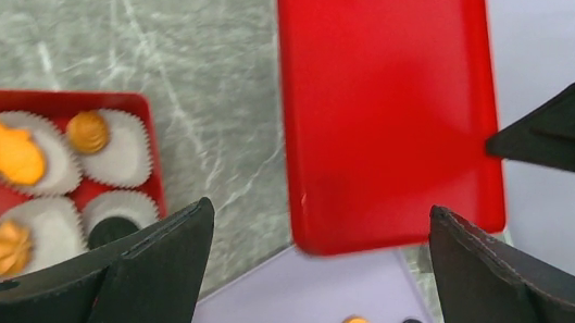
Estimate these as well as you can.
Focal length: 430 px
(1) Judging by the picture, is the gripper right of the red lid at (387, 67) or left of it?
Solution: left
(2) Does forward motion of 8 cm put the gripper's fingertips on the far side of the point level with the red lid at (387, 67)? Reply YES or NO.
Solution: NO
